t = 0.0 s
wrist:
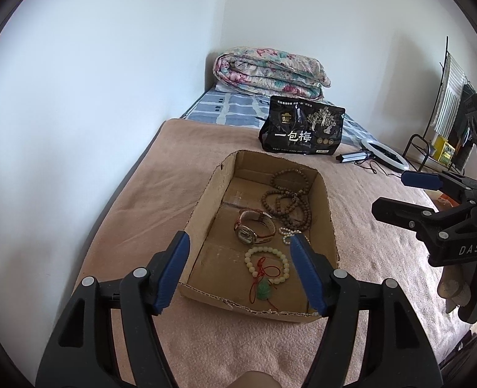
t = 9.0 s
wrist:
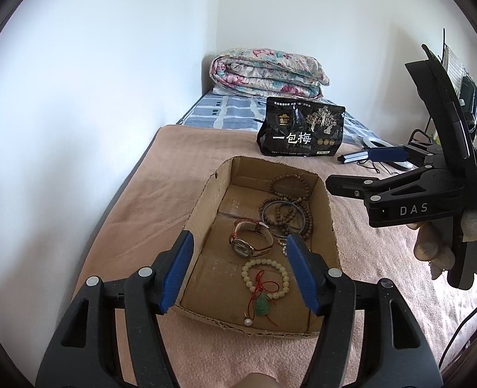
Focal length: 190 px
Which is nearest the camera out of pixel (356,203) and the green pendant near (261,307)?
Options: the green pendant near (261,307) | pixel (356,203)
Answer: the green pendant near (261,307)
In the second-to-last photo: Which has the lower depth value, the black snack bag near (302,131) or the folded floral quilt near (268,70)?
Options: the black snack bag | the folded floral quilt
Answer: the black snack bag
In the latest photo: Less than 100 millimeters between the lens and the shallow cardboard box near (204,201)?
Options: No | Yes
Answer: No
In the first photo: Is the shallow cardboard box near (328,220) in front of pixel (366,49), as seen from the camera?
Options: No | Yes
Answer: Yes
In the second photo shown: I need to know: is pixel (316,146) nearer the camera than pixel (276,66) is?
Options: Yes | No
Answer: Yes
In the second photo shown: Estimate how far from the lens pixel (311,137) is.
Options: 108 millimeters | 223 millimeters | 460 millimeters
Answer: 460 millimeters
